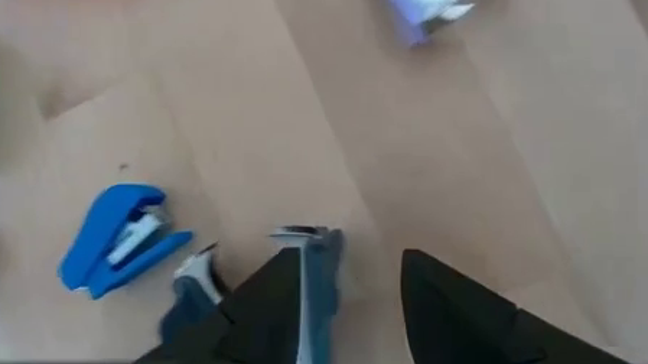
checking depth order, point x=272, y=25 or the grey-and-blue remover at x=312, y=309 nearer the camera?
grey-and-blue remover at x=312, y=309
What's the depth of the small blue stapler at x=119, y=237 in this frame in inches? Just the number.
5.7
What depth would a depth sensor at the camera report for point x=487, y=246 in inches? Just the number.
5.6
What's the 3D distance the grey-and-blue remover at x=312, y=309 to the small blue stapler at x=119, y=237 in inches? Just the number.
2.6
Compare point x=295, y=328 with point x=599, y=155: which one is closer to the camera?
point x=295, y=328
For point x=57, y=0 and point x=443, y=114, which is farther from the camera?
point x=57, y=0
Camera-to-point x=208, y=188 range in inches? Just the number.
6.2
